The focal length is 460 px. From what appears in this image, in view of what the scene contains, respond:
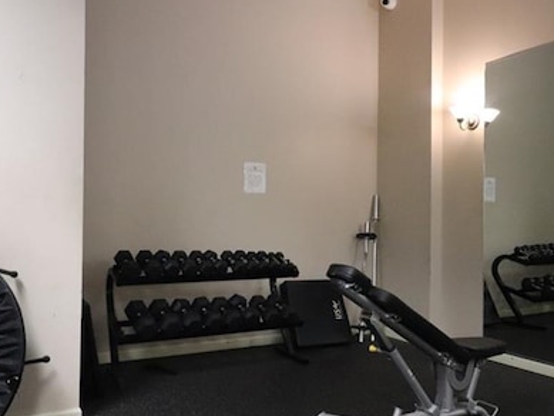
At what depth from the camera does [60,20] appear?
2.30 m

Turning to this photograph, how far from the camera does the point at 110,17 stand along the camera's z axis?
11.1 feet

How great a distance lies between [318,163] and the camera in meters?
4.36

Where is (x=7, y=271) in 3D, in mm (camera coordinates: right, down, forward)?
(-1332, 313, 2115)

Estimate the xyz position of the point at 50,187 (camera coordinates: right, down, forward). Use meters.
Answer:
(-1.17, -0.11, 2.25)

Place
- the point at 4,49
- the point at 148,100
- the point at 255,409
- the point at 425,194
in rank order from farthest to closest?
the point at 425,194, the point at 148,100, the point at 255,409, the point at 4,49

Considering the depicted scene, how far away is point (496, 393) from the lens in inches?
120

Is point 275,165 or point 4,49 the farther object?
point 275,165

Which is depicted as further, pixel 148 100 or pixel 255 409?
pixel 148 100

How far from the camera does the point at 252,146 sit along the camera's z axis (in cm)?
401

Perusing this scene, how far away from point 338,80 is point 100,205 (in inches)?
100.0

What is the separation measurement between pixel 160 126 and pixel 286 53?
55.4 inches

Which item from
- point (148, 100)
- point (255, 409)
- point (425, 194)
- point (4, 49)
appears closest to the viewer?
point (4, 49)

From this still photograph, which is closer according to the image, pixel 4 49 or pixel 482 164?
pixel 4 49

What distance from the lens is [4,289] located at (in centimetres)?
199

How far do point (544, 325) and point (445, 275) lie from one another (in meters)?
0.80

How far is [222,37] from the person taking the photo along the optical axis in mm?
3870

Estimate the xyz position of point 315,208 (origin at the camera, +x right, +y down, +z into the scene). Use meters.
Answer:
(0.34, 0.01, 4.33)

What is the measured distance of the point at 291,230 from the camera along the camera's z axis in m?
4.20

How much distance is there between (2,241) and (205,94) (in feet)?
7.01

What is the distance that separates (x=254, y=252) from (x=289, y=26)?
210 centimetres

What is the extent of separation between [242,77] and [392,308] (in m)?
2.51

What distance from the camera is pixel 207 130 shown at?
3793mm
